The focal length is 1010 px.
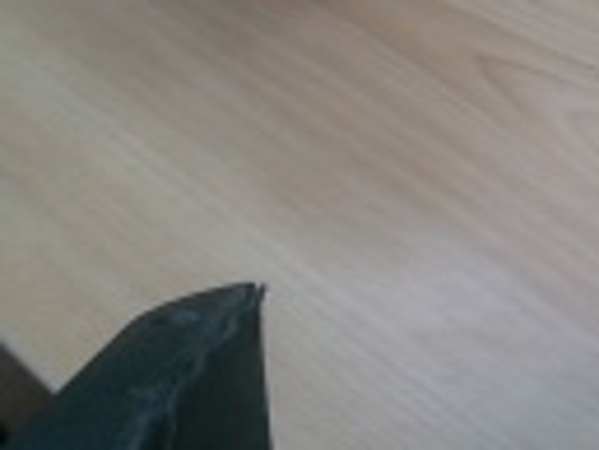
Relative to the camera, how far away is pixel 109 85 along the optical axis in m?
0.285

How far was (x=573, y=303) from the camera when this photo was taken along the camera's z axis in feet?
0.691

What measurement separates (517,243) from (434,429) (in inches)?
1.91

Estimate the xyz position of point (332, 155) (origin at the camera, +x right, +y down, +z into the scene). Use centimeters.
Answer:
(0.9, -1.7, 25.2)

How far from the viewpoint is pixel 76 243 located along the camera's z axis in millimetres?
254

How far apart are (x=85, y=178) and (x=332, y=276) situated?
0.072 m

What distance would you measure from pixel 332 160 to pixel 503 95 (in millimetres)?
46

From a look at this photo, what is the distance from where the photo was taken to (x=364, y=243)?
0.767 ft

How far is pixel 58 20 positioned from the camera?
0.307 m

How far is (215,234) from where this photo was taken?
0.807 ft

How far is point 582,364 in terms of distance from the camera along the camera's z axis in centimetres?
20.1

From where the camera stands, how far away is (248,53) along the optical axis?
0.923ft

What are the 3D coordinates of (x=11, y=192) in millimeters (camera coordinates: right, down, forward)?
(-67, -7, 269)

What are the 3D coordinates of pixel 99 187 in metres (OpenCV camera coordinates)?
(-0.046, -0.009, 0.263)

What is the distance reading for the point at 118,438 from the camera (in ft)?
0.241
